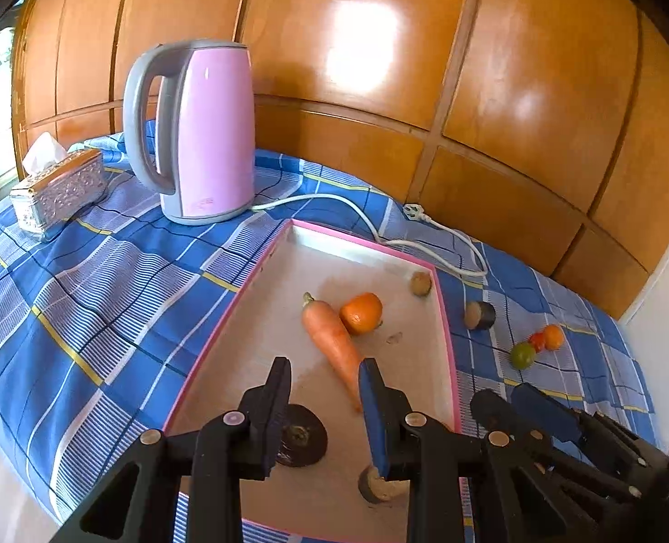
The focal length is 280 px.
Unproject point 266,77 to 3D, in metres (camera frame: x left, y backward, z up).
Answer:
(0.117, -0.407, 0.355)

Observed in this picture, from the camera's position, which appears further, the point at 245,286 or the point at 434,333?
the point at 434,333

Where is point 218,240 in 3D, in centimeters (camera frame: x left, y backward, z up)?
(13.9, -31.5, 3.9)

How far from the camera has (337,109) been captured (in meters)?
0.430

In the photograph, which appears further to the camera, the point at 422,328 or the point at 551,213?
the point at 551,213

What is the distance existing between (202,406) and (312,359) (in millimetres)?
96

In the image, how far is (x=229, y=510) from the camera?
3.9 centimetres

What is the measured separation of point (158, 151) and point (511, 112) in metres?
0.539

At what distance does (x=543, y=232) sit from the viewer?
1.502ft

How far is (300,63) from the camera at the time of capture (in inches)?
15.20

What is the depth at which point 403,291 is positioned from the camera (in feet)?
1.048

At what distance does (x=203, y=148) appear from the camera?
0.920 ft

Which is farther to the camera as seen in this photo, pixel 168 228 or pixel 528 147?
pixel 528 147

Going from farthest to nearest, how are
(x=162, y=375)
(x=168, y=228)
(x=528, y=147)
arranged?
(x=528, y=147)
(x=168, y=228)
(x=162, y=375)

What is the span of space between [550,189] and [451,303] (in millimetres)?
350

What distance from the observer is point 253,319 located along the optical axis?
9.20 inches

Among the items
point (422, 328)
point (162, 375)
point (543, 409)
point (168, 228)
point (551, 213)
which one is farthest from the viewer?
point (551, 213)

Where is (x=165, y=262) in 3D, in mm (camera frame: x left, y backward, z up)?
(186, -268, 13)

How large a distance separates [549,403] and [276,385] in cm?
15.4

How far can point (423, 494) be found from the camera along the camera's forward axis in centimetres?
4.6

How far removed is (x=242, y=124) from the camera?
0.300 meters

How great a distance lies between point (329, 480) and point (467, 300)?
28.3 centimetres

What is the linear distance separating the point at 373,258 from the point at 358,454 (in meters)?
0.226
